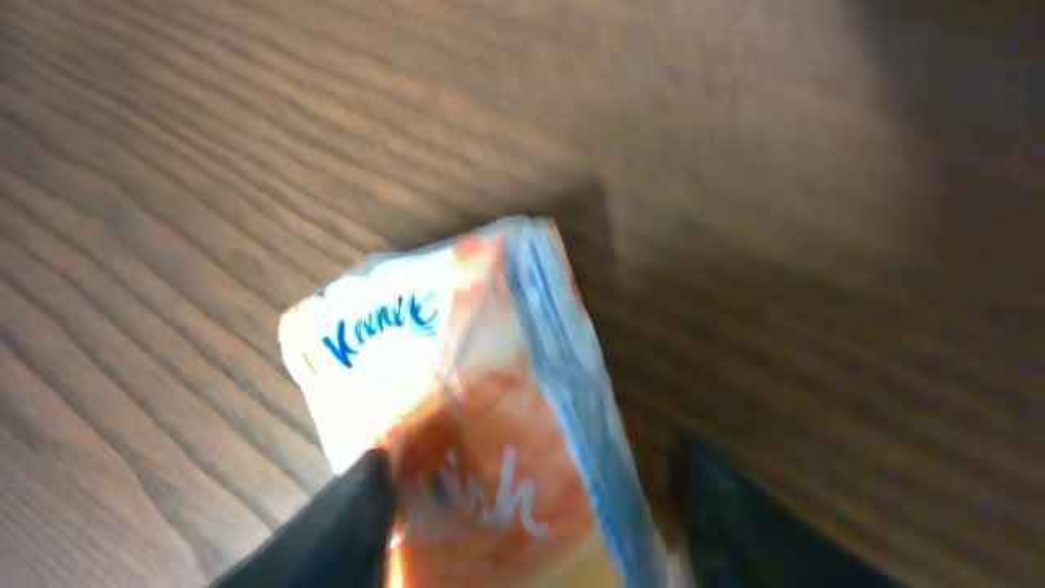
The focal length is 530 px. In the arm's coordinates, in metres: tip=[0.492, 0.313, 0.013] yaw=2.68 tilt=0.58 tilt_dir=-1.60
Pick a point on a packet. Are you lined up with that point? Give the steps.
Packet: at (443, 376)
Where the gripper would land: (516, 486)
Gap right in the picture ≈ -0.008 m
Gap up in the picture ≈ 0.021 m
Picture right, in the arm's axes = (cos(yaw), sin(yaw)) = (cos(2.68), sin(2.68)) = (-0.895, 0.445)
Picture up, in the arm's axes = (-sin(yaw), cos(yaw)) = (-0.445, -0.895)
Move = gap right × picture right + gap up × picture up = -0.008 × (-0.895, 0.445) + 0.021 × (-0.445, -0.895) = (-0.002, -0.022) m
New position = tip + move = (0.492, 0.313) + (-0.002, -0.022) = (0.490, 0.291) m
Length of the move = √((-0.002)² + (-0.022)²) = 0.022 m
Lined up (within 0.02 m)? 0.022 ≥ 0.02, so no
